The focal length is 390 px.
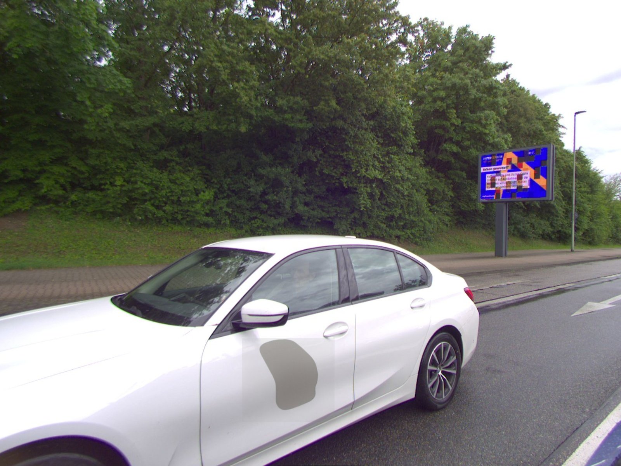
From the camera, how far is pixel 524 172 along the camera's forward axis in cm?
2008

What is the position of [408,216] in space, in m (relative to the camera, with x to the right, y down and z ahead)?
(5.77, -0.96, 22.45)

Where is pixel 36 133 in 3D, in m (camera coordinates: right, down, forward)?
(-9.67, -3.39, 13.95)

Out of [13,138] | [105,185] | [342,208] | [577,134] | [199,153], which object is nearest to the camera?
[13,138]

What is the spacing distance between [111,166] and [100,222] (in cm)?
217

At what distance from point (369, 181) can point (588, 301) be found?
14.1 m

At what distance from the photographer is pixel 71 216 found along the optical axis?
49.0 ft

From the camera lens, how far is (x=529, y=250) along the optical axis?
85.9 feet

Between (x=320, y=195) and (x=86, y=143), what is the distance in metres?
11.0

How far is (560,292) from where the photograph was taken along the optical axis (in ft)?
31.0

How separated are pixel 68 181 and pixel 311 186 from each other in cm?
986

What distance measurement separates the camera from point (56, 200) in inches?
606

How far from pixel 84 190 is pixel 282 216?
8.21 metres

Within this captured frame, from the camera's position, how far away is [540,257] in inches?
809

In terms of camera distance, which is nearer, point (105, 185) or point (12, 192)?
point (12, 192)

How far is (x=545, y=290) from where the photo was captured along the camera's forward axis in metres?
9.79

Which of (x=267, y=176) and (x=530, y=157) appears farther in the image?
(x=530, y=157)

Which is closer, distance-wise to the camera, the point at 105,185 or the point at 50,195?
the point at 50,195

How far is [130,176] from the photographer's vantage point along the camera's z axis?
15.2 meters

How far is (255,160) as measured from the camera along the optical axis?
56.2 feet

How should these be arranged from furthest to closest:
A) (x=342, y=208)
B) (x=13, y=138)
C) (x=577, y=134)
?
(x=577, y=134) → (x=342, y=208) → (x=13, y=138)

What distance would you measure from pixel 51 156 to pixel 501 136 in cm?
2469

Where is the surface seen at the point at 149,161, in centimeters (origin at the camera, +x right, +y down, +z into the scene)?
(-658, -282, 1601)
